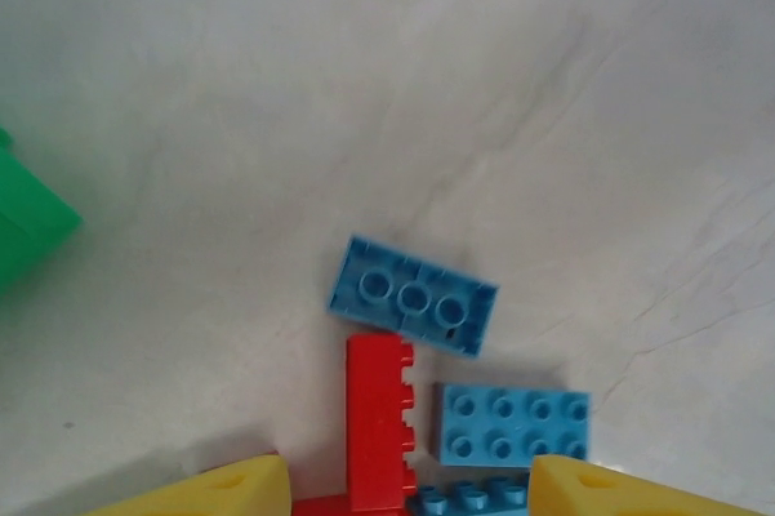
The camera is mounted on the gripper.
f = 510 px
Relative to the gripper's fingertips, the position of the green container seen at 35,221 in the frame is higher.
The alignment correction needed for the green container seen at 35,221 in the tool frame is 12.6 cm to the left and 1.9 cm up.
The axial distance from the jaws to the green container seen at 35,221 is 9.5 cm.
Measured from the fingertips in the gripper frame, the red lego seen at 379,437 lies 1.0 cm to the left, 5.7 cm down and 7.5 cm forward.
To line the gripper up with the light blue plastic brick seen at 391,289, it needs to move 0.6 cm to the left.
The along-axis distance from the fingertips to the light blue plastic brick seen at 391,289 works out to 11.2 cm.
